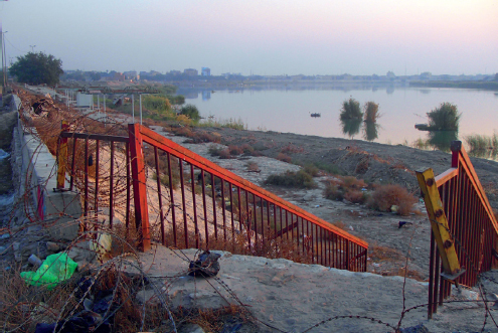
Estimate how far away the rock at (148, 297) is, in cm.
278.6
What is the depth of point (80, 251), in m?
3.324
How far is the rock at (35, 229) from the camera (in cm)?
427.5
